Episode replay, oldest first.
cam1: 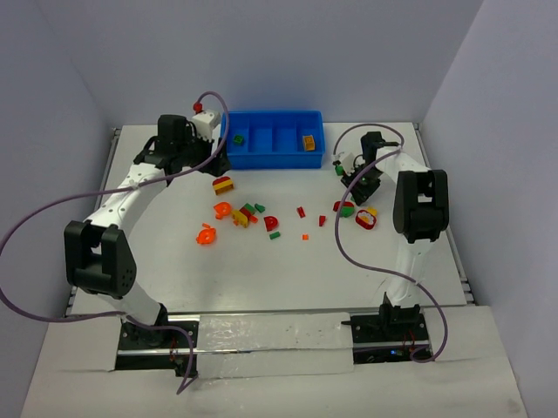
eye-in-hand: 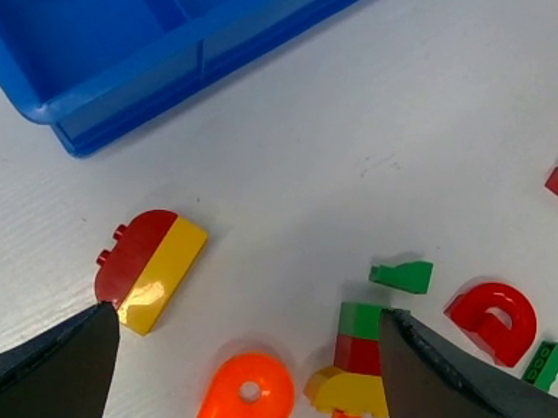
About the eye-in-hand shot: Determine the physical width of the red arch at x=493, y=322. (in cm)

5.1

